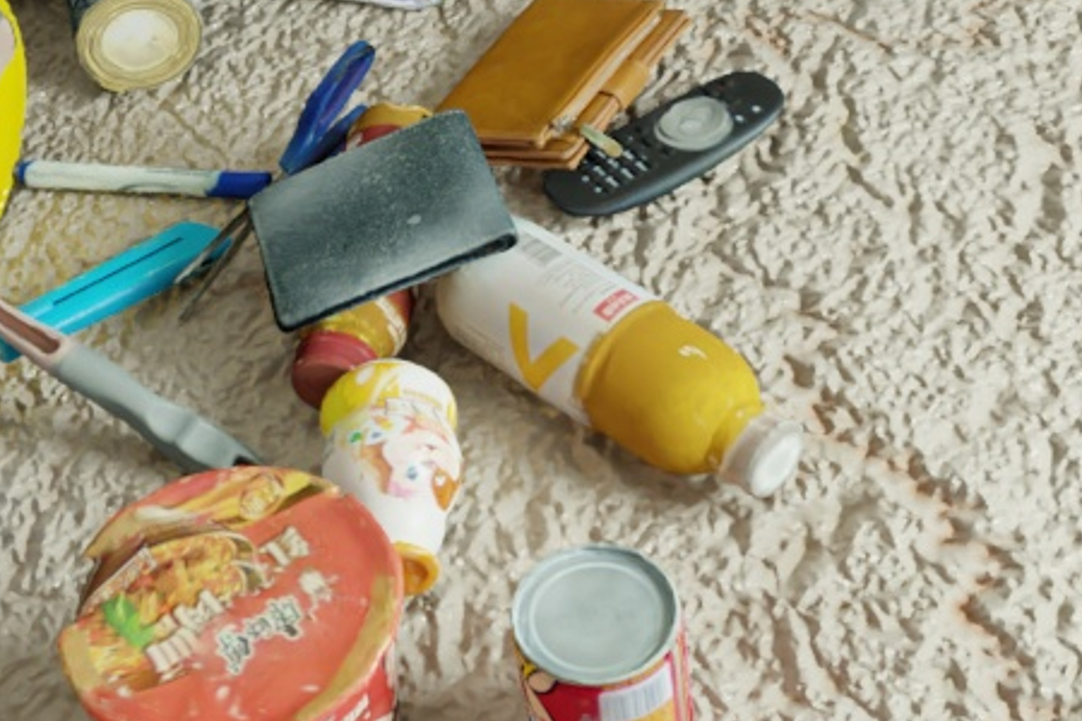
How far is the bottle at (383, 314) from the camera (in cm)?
109.5
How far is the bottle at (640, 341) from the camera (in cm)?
100.9
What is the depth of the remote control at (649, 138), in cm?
113.3
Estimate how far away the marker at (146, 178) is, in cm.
120.0
